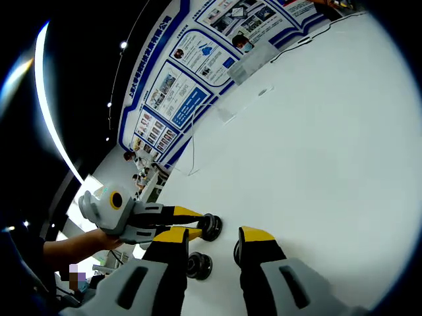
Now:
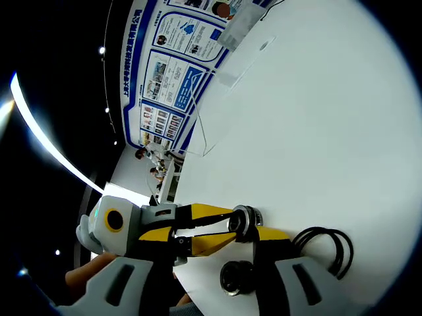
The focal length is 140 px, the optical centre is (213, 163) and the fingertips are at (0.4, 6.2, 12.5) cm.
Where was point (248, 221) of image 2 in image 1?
[211, 225]
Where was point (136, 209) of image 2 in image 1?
[131, 200]
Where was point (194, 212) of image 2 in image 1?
[175, 211]
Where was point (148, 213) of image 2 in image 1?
[139, 206]
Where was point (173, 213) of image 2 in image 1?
[160, 209]
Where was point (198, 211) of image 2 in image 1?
[178, 211]
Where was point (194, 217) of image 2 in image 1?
[174, 214]
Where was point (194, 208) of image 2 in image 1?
[176, 208]
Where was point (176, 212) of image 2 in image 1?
[162, 209]
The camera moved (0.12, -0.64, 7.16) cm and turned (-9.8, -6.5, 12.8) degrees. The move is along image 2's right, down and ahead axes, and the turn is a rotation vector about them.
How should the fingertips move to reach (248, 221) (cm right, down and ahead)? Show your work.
In image 1: (211, 225)
Lens distortion: too large to triangulate
Depth ≈ 12.7 cm
Right of the camera ≈ 3.4 cm
Down from the camera ≈ 5.7 cm
Offset = (right, down, depth) - fingertips = (3.4, 5.7, 12.7) - (0.4, 6.2, 12.5) = (3.0, -0.5, 0.2) cm
Between the fingers? maybe
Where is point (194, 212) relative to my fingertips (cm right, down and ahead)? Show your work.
In image 1: (175, 211)
Lens distortion: too large to triangulate
Depth ≈ 15.3 cm
Right of the camera ≈ -2.3 cm
Down from the camera ≈ 5.7 cm
Offset = (right, down, depth) - fingertips = (-2.3, 5.7, 15.3) - (0.4, 6.2, 12.5) = (-2.7, -0.5, 2.8) cm
Between the fingers? no
